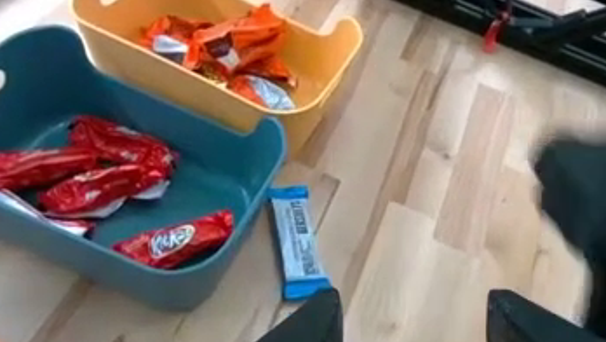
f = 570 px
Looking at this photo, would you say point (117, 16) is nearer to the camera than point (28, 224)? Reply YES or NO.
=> NO
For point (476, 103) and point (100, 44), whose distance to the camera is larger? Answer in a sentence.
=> Looking at point (476, 103) and point (100, 44), the one further back is point (476, 103).
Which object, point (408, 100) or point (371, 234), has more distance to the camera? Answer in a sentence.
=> Comparing point (408, 100) with point (371, 234), the object at greater depth is point (408, 100).
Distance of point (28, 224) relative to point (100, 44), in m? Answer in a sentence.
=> Point (100, 44) and point (28, 224) are 0.158 metres apart.
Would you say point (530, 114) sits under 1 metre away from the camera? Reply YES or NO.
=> YES
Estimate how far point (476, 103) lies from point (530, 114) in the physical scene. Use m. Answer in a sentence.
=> The estimated distance from point (476, 103) to point (530, 114) is 0.061 metres.
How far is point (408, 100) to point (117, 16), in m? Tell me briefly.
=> Straight-line distance, point (408, 100) to point (117, 16): 0.269 metres.
